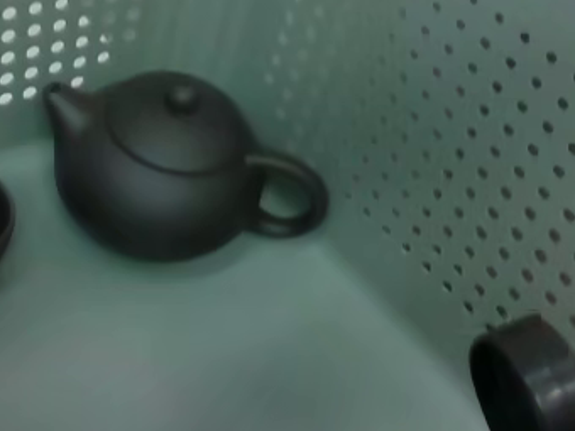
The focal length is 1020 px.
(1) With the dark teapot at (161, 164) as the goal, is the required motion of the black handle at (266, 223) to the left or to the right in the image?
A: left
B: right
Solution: A
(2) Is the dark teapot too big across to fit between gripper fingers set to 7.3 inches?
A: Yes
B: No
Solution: B
